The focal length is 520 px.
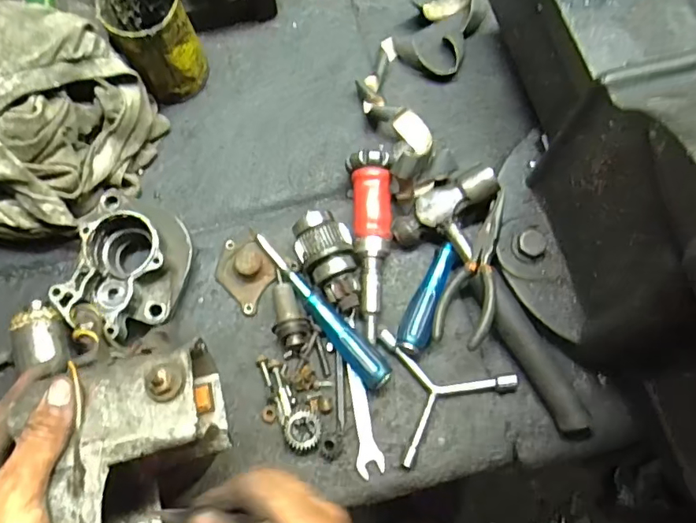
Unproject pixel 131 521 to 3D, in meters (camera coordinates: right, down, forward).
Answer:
(-0.141, 0.169, 0.333)

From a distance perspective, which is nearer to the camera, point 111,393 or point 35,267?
point 111,393

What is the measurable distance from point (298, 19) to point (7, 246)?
400mm

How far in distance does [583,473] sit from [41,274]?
4.000 ft

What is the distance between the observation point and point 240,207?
53.0cm

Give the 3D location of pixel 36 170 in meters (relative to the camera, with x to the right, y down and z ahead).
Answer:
(-0.271, -0.079, 0.446)

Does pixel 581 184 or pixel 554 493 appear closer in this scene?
pixel 581 184

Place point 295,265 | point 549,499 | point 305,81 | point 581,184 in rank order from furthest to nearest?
point 549,499, point 305,81, point 295,265, point 581,184

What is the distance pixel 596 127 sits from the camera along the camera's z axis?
1.238 ft

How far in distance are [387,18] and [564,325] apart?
40.0 centimetres

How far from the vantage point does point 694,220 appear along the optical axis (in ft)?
0.898

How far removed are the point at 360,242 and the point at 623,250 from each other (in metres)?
0.219

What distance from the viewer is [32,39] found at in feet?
1.385

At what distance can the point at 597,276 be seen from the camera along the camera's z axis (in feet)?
1.404

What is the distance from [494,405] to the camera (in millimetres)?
471

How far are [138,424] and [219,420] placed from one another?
0.067 meters

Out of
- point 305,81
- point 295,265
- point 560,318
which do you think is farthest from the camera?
point 305,81

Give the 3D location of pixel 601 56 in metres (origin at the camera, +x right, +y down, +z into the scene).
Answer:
(0.196, -0.159, 0.406)

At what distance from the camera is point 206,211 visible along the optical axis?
0.531 meters

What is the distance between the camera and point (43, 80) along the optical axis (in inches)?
16.80

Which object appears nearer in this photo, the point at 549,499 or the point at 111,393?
the point at 111,393

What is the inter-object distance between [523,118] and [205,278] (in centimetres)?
37.6

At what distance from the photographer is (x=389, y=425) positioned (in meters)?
0.469
